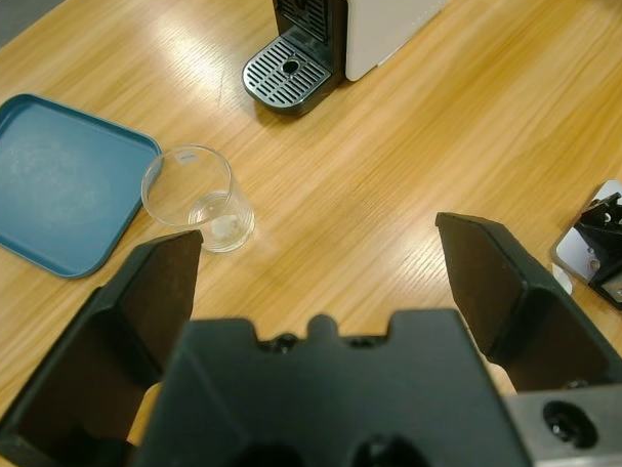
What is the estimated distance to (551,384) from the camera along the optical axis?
0.067 metres

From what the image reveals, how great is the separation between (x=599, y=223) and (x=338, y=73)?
29.8 centimetres

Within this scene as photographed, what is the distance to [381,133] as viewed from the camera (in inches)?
13.44

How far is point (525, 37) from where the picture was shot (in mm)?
372

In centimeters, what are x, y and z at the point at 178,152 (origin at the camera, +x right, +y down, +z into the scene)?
(-10.8, -6.6, 25.8)

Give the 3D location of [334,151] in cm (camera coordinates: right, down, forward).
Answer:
(2.6, -9.0, 33.8)

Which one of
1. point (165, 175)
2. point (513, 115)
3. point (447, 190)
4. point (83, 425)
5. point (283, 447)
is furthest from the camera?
point (513, 115)

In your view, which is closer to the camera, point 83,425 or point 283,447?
point 283,447

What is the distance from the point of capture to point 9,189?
13.67 inches

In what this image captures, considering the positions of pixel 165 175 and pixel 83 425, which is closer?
pixel 83 425

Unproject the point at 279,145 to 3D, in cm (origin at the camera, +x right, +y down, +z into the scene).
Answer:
(-3.5, -9.7, 34.5)

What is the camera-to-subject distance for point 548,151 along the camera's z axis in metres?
0.322

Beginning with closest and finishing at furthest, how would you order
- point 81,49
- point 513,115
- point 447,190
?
1. point 447,190
2. point 513,115
3. point 81,49

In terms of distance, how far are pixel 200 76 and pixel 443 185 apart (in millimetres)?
312

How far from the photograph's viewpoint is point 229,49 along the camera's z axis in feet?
1.293

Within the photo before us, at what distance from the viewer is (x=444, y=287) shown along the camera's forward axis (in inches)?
11.15

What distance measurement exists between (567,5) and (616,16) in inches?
2.68

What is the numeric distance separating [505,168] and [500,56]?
0.494 ft

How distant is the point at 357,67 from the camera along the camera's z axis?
341 mm

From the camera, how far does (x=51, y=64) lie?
0.408 metres

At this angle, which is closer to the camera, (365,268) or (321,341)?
(321,341)

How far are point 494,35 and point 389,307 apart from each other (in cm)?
35.9

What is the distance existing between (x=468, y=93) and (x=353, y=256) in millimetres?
234
